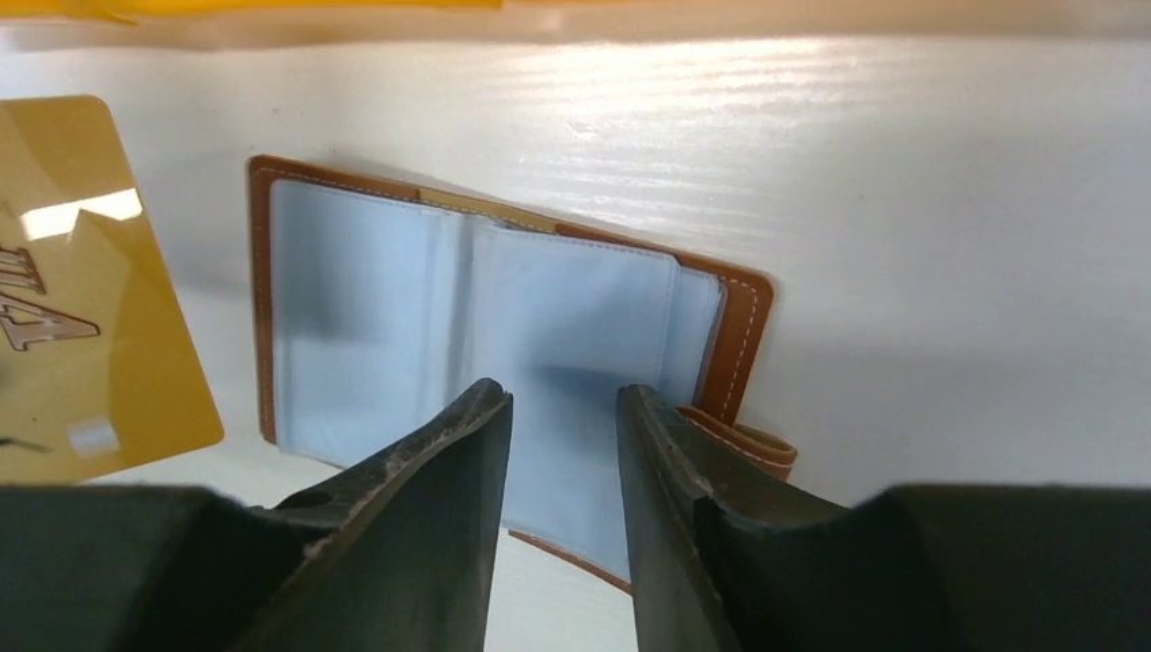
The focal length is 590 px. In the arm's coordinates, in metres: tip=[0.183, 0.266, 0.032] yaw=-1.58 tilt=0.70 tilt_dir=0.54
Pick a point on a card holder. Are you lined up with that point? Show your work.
Card holder: at (425, 292)
Where the gripper would land if it went straight down: (581, 377)
Error right in the picture ≈ -0.051 m
Error up in the picture ≈ 0.019 m
Picture right, in the arm's axes = (cos(yaw), sin(yaw)) = (cos(-1.58), sin(-1.58)) = (-0.009, -1.000)
Picture up, in the arm's axes = (-sin(yaw), cos(yaw)) = (1.000, -0.009)
Move = error right × picture right + error up × picture up = -0.051 × (-0.009, -1.000) + 0.019 × (1.000, -0.009) = (0.019, 0.051) m
Target = tip + move = (0.183, 0.266) + (0.019, 0.051) = (0.202, 0.317) m
Distance to move = √(0.019² + 0.051²) = 0.054 m
Lined up (within 0.02 m)? 0.054 ≥ 0.02, so no
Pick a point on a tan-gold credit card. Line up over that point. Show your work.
Tan-gold credit card: at (106, 400)
Where the gripper would land if it went straight down: (581, 377)
Error right in the picture ≈ -0.096 m
Error up in the picture ≈ 0.002 m
Picture right, in the arm's axes = (cos(yaw), sin(yaw)) = (cos(-1.58), sin(-1.58)) = (-0.009, -1.000)
Picture up, in the arm's axes = (-sin(yaw), cos(yaw)) = (1.000, -0.009)
Move = error right × picture right + error up × picture up = -0.096 × (-0.009, -1.000) + 0.002 × (1.000, -0.009) = (0.003, 0.096) m
Target = tip + move = (0.183, 0.266) + (0.003, 0.096) = (0.186, 0.362) m
Distance to move = √(0.003² + 0.096²) = 0.096 m
Lined up before the move (within 0.02 m)? 0.096 ≥ 0.02, so no
